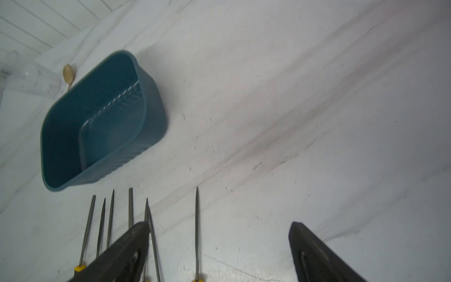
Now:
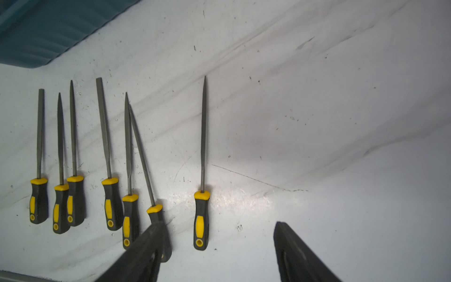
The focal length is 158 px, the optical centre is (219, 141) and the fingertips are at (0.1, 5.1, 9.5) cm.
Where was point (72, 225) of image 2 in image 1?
out of view
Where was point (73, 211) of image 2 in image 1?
out of view
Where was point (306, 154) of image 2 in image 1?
[272, 247]
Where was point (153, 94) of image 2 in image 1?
[164, 199]
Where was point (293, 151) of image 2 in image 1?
[262, 244]
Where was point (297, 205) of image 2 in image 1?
out of view
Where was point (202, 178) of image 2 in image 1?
[196, 268]
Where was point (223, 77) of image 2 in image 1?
[208, 188]
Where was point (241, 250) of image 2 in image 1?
out of view
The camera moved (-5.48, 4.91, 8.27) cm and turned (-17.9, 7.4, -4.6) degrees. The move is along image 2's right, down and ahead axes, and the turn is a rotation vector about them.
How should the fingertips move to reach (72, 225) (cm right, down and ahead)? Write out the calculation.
Match in image 1: out of view, so can't triangulate
Estimated depth ≈ 20.2 cm
Right of the camera ≈ -18.9 cm
Down from the camera ≈ 10.1 cm
Offset = (right, down, depth) - fingertips = (-18.9, 10.1, 20.2) - (0.1, 5.1, 9.5) = (-19.0, 5.0, 10.7) cm
Between the fingers? no
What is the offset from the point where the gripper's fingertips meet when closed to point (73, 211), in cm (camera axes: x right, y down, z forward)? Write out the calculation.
Match in image 1: out of view, so can't triangulate
Estimated depth ≈ 20.1 cm
Right of the camera ≈ -18.7 cm
Down from the camera ≈ 8.4 cm
Offset = (right, down, depth) - fingertips = (-18.7, 8.4, 20.1) - (0.1, 5.1, 9.5) = (-18.8, 3.3, 10.6) cm
Between the fingers? no
